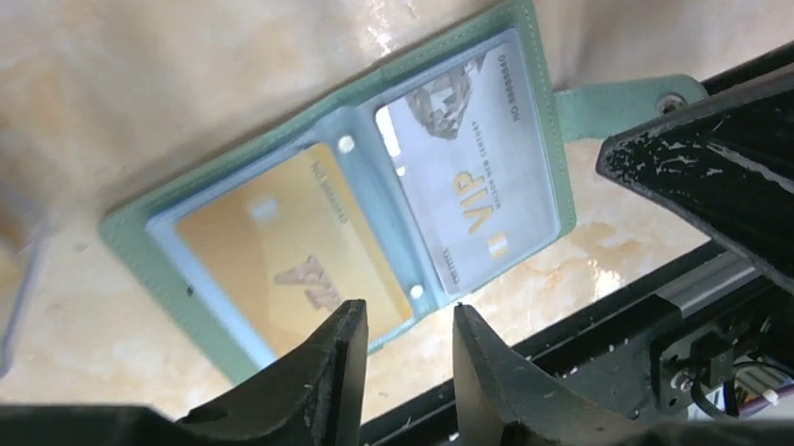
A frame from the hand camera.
### Suppose someone mistakenly exchanged the positions of the whitish credit card located at [460, 132] and the yellow credit card located at [279, 237]. Would the whitish credit card located at [460, 132] end up on the left or right of the yellow credit card located at [279, 237] from this camera's view?
left

### Is the list [the yellow credit card located at [279, 237], the whitish credit card located at [460, 132]] already sorted by image x from smallest to largest, with x growing rightward?
yes

